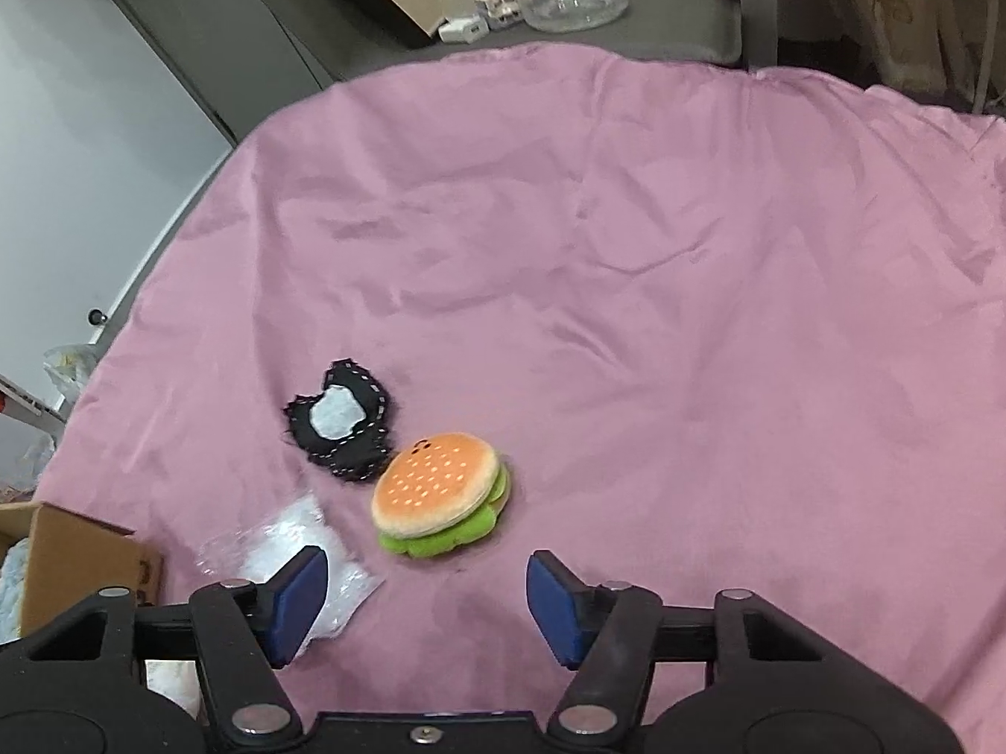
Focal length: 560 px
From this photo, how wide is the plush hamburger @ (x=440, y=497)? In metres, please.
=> 0.06 m
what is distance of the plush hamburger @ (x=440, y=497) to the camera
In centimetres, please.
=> 22 cm
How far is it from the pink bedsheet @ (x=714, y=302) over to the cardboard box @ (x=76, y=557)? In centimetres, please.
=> 36 cm
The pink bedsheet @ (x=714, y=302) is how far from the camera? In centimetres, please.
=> 24 cm
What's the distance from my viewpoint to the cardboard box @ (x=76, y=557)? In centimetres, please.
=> 26 cm
